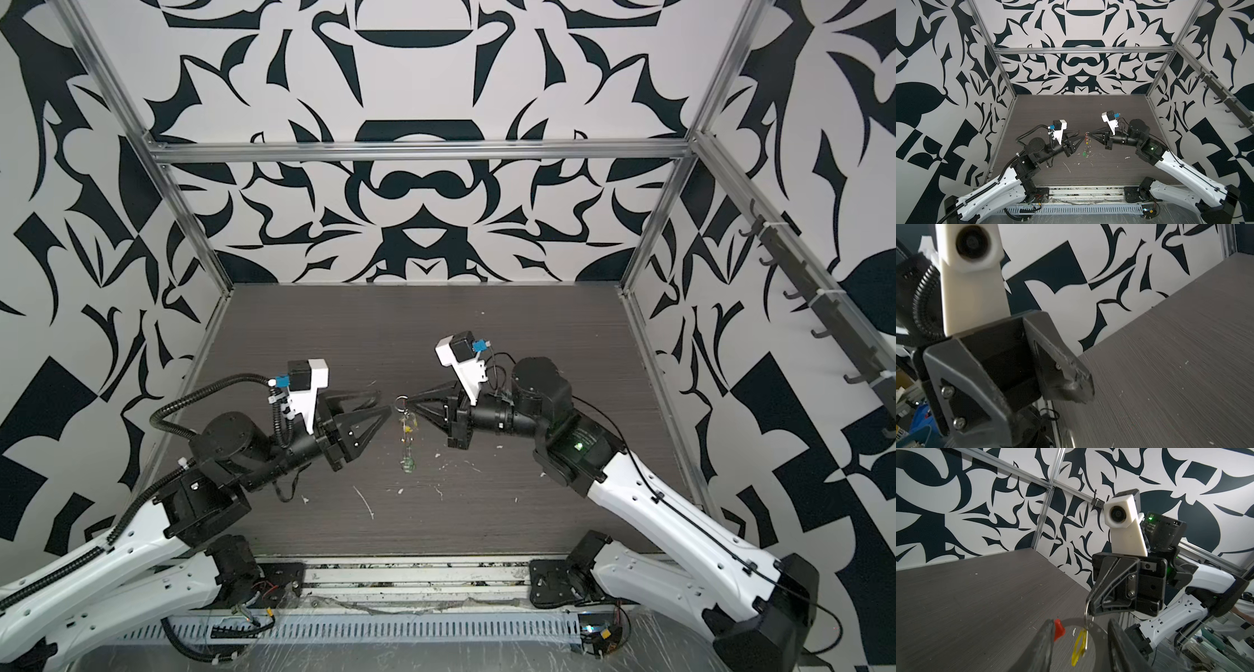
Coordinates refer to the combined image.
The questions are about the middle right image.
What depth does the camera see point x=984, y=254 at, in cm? Approximately 15.3cm.
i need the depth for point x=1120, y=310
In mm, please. Approximately 795mm.
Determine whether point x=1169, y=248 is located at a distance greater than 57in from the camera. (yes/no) No.
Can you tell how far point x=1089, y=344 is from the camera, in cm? Approximately 82.1cm.
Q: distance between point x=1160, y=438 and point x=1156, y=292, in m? Approximately 0.500m.
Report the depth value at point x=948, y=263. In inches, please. Approximately 5.6in.
